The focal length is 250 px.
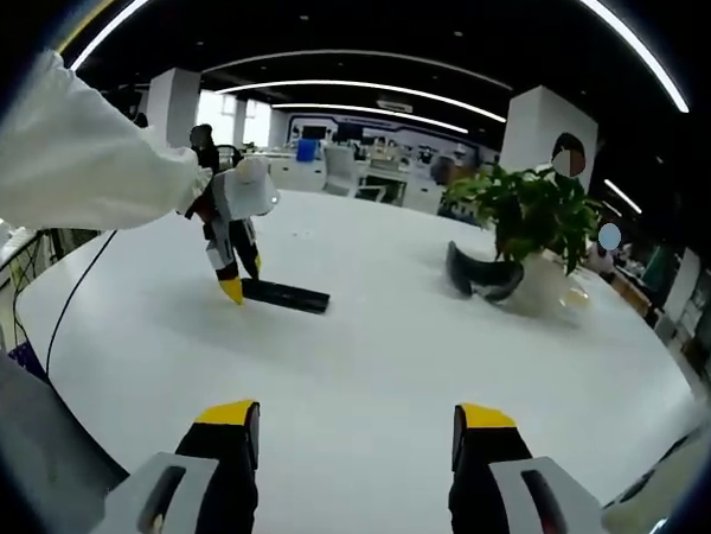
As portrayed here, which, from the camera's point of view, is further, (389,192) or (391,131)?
(391,131)

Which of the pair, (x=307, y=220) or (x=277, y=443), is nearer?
(x=277, y=443)

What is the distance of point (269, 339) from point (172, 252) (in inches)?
14.64

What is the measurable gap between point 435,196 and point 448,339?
2318 millimetres

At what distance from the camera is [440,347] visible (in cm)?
32.6

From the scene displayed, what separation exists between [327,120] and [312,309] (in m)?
5.40

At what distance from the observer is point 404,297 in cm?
43.0

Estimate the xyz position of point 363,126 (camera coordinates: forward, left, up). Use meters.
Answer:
(4.621, -0.161, 2.932)

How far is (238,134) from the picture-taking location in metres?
4.24

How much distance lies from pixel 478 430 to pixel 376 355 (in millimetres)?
229

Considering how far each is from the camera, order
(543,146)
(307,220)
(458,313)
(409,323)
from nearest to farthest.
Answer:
(409,323) → (458,313) → (307,220) → (543,146)

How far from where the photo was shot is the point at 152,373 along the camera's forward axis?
7.83 inches

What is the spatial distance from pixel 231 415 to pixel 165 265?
473 mm

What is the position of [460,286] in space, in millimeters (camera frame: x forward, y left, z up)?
(454, -203, -36)

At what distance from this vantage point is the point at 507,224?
0.45m

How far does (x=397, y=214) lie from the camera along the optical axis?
0.98 m

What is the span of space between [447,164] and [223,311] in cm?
307.9

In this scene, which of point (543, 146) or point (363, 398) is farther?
point (543, 146)

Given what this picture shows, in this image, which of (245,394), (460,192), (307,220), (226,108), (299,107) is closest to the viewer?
(245,394)

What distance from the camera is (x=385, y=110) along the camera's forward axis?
450.5 cm

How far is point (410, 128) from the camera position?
178.71 inches

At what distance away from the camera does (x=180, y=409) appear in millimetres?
175

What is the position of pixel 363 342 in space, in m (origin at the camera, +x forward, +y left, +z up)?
(0.316, -0.010, -0.098)
